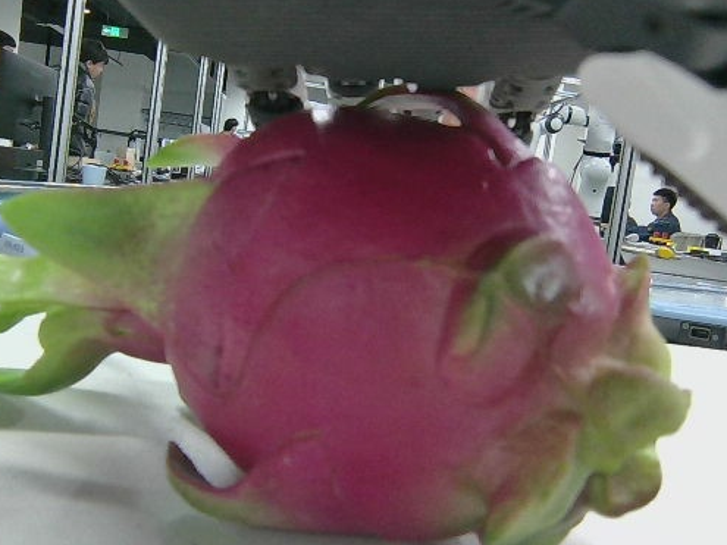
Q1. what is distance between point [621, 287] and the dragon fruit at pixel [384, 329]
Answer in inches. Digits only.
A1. 2.1

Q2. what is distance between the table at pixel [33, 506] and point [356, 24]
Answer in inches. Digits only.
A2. 5.3

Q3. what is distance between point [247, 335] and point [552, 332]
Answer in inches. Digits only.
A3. 2.3

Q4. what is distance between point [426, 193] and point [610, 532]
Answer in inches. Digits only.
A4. 4.7

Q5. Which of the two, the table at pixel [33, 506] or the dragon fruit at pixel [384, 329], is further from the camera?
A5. table

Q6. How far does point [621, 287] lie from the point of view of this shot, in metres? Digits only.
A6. 0.140

